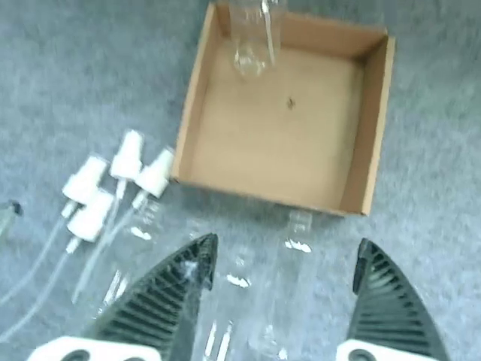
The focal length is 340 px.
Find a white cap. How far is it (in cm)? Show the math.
Position in the image: (80, 187)
Edge pixels: (72, 199), (100, 157)
Apparent span = sqrt((100 - 72)^2 + (199 - 157)^2) = 50 px
True span: about 4.0 cm
Distance = focal length * true span / apparent span = 340 * 4.0 / 50 = 27.2 cm
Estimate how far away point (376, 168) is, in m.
0.259
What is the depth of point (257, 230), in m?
0.294
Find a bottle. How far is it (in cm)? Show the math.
Position in the image: (276, 338)
Edge pixels: (264, 280), (309, 289)
Apparent span = sqrt((309 - 264)^2 + (289 - 280)^2) = 46 px
True span: about 3.9 cm
Distance = focal length * true span / apparent span = 340 * 3.9 / 46 = 28.8 cm
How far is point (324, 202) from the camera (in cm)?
29.6
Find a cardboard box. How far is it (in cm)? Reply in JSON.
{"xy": [291, 137], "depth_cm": 30.4}
